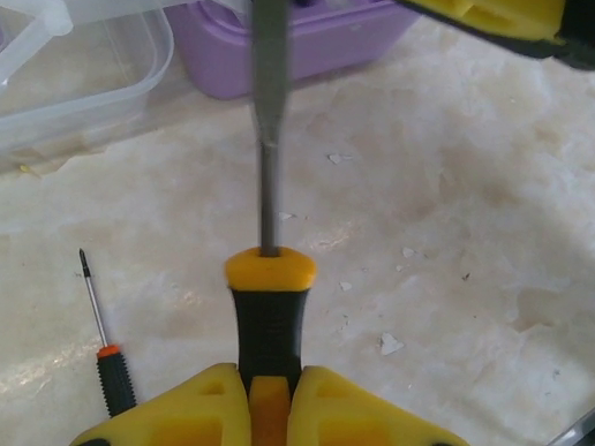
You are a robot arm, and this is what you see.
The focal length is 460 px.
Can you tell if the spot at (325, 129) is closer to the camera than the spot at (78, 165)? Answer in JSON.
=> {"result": false}
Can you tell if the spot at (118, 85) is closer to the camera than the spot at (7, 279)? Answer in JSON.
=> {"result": false}
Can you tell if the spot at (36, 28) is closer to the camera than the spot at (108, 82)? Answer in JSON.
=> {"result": true}
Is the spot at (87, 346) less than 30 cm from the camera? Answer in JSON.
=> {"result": true}
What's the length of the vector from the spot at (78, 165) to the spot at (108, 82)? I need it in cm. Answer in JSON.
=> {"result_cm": 5.1}
